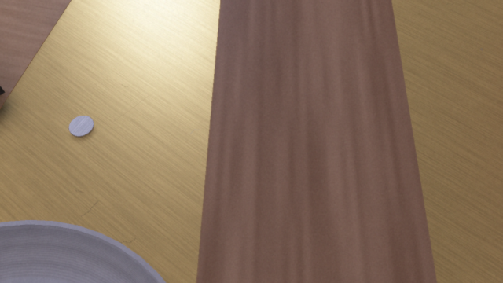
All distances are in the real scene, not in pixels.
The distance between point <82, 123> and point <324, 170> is 10.3 inches.
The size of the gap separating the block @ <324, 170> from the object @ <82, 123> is 4.3 inches.
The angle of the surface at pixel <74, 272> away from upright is 71 deg.
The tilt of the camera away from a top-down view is 31 deg.
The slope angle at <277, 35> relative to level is 0 deg.
